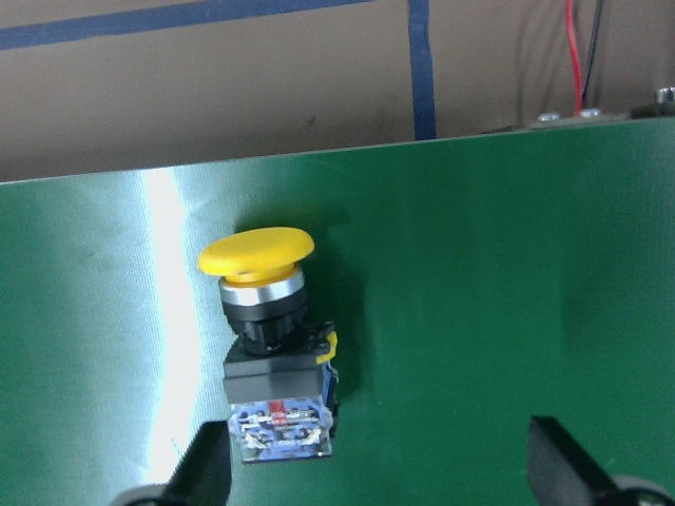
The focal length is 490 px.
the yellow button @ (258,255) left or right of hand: Left
